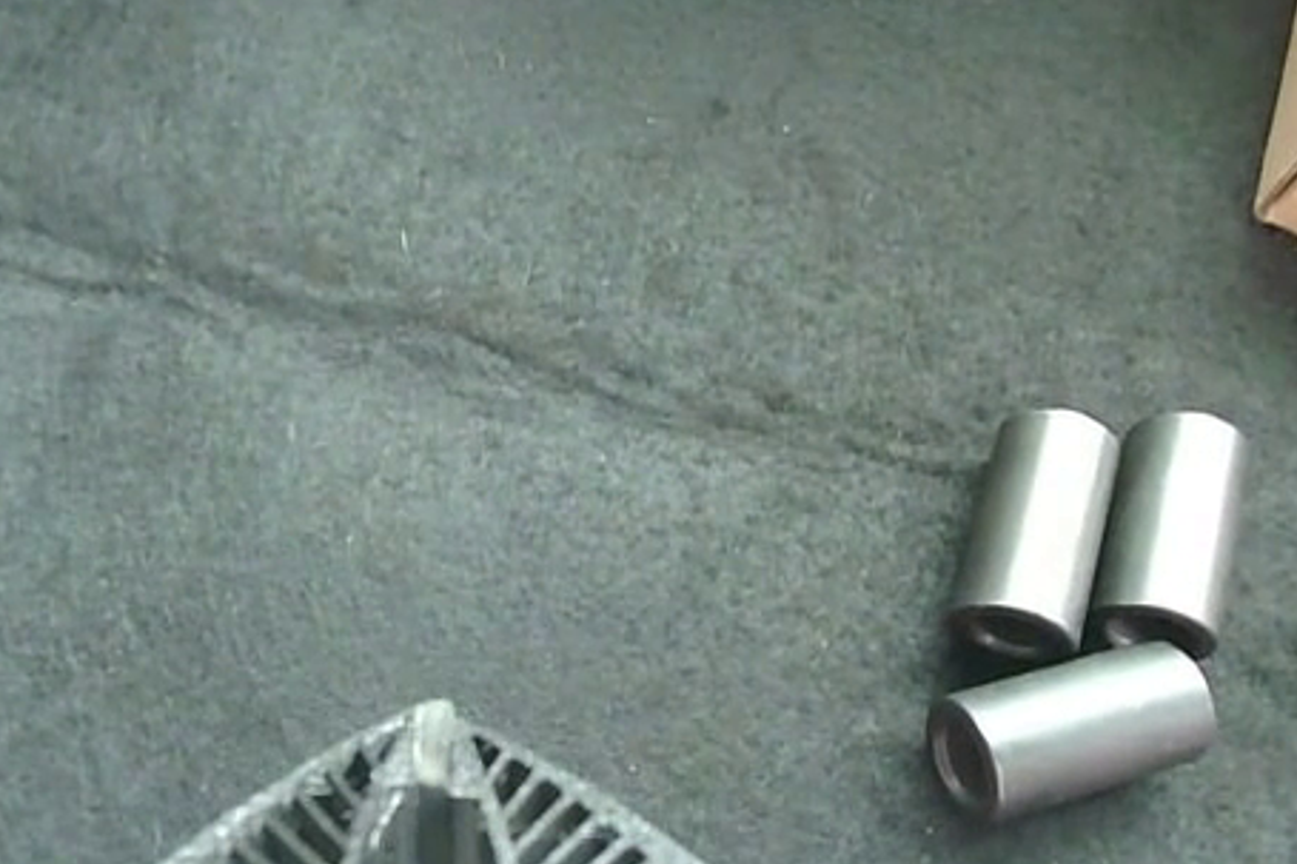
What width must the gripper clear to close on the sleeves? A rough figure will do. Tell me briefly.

The sleeves measure 2 centimetres across.

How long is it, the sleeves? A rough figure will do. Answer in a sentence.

Judging from the image, the sleeves are about 4 centimetres long.

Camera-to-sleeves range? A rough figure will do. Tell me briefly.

The sleeves sit 17 centimetres from the camera.

